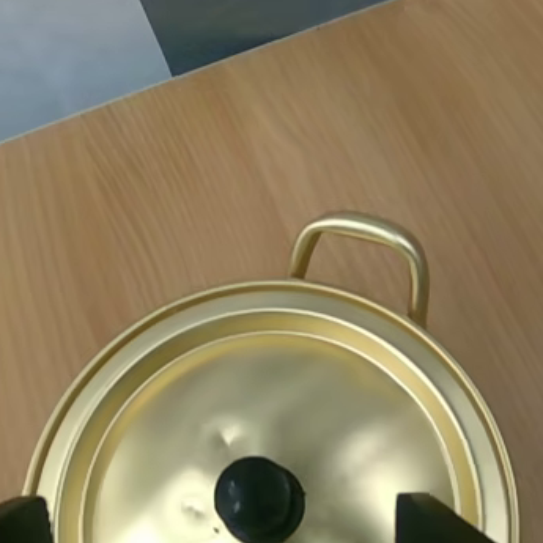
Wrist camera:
- distant one of the black knob at pixel (x=258, y=502), the round gold lid at pixel (x=318, y=419): round gold lid
- the black knob at pixel (x=258, y=502) grip opening (m): 0.03
- the round gold lid at pixel (x=318, y=419) → the black knob at pixel (x=258, y=502) length (m): 0.05
